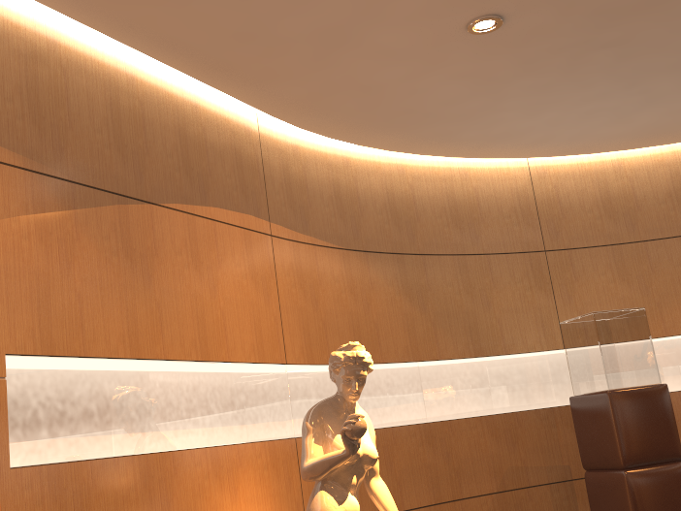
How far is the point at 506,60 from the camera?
4763mm

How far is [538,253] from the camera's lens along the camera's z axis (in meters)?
6.53

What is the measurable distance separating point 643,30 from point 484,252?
7.13 feet

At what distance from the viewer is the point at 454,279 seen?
617cm

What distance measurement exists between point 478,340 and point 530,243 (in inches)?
36.0

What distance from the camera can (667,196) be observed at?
6.77 meters

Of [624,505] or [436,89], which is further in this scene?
[624,505]

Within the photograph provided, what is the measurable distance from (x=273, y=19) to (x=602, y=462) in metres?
3.49

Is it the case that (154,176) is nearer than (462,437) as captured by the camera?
Yes

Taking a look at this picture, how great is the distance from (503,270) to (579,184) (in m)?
1.00

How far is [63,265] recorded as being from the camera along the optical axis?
11.3 feet

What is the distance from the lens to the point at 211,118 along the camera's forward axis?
4.67 m

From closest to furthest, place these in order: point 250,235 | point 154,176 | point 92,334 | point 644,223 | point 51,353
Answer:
point 51,353 < point 92,334 < point 154,176 < point 250,235 < point 644,223

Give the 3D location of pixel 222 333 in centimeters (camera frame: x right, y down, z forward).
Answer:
(-59, 39, 432)

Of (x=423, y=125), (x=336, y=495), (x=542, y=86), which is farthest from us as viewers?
(x=423, y=125)

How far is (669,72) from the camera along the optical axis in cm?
527

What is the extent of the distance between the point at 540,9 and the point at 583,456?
300cm

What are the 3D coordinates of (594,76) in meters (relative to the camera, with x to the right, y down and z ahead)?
(1.51, -1.07, 5.16)

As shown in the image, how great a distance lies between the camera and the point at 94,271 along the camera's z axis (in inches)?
142

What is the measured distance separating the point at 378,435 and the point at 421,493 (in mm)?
498

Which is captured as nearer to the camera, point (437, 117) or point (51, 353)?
point (51, 353)

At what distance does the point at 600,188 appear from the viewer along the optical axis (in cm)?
677

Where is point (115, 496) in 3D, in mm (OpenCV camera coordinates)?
(-901, 968, 3439)
